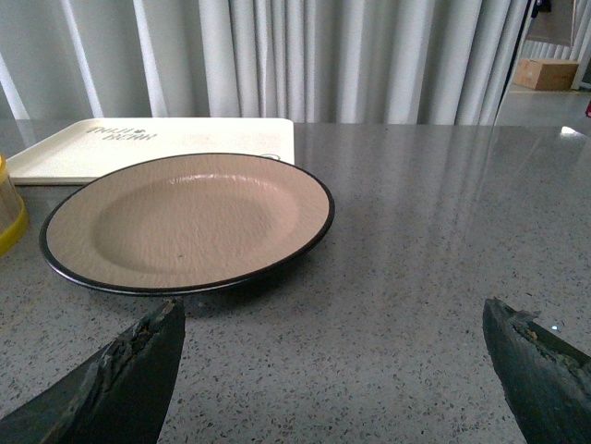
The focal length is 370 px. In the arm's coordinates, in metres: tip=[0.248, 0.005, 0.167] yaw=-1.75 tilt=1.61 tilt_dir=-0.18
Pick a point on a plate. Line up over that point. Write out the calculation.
Plate: at (187, 224)
Going straight down, the gripper lands: below the picture
Offset right in the picture: about -0.106 m
Offset up in the picture: about 0.210 m
Picture right, in the arm's axes = (cos(yaw), sin(yaw)) = (cos(-1.75), sin(-1.75)) = (-0.178, -0.984)
Picture up, in the arm's axes = (-sin(yaw), cos(yaw)) = (0.984, -0.178)
Move = offset right * picture right + offset up * picture up = -0.106 * (-0.178, -0.984) + 0.210 * (0.984, -0.178) = (0.226, 0.067) m
Target = tip + move = (0.248, 0.005) + (0.226, 0.067) = (0.474, 0.072) m
Length of the move = sqrt(0.226^2 + 0.067^2) = 0.236 m
Lined up to begin with (within 0.02 m)? 0.236 >= 0.02, so no
